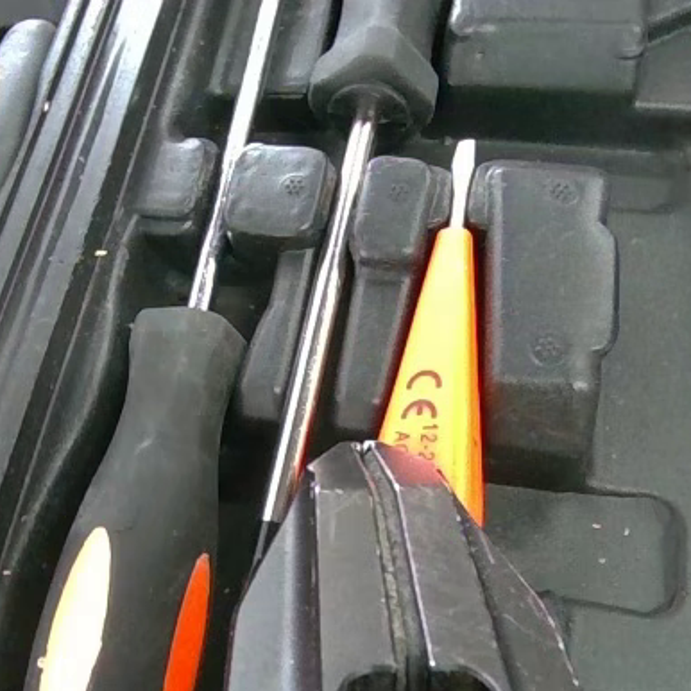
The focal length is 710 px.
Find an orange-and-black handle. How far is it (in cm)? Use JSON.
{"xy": [122, 609], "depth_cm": 9.8}
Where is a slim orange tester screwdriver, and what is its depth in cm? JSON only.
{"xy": [444, 349], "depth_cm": 10.9}
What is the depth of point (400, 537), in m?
0.07
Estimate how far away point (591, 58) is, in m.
0.13
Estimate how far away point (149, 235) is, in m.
0.13
